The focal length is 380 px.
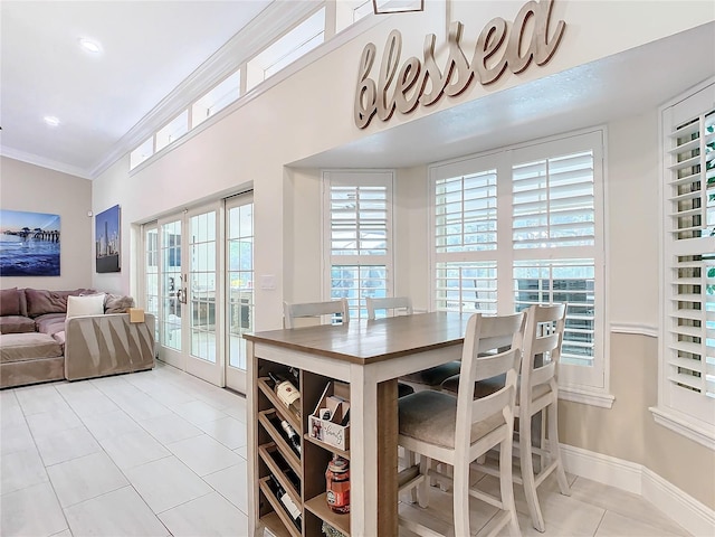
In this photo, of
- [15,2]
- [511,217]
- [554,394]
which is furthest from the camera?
[15,2]

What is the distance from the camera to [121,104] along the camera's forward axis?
14.6 ft

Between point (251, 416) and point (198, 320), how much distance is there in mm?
2986

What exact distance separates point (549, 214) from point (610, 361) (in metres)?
0.88

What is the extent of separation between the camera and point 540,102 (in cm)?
185

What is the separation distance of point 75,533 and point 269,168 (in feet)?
8.12

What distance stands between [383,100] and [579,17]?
3.31 ft

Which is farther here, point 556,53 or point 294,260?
point 294,260

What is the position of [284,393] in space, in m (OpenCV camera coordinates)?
(-0.29, 0.49, 1.49)

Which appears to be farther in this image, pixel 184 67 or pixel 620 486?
pixel 184 67

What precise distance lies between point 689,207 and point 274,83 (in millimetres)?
2805

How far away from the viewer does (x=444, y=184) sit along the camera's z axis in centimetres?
280

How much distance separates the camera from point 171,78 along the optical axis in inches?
153

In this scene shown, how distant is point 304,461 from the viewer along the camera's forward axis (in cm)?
139

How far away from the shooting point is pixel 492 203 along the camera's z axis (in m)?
2.53

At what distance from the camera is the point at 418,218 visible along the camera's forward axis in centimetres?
294

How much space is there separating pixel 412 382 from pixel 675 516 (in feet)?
4.29

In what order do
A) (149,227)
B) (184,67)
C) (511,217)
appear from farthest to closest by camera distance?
(149,227), (184,67), (511,217)

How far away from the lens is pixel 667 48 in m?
1.41

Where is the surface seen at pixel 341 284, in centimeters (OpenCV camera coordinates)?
(-13, 13, 303)

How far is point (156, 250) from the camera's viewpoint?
5273mm

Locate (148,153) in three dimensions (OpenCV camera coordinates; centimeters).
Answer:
(-295, -161, 538)

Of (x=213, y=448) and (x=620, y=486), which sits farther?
(x=213, y=448)
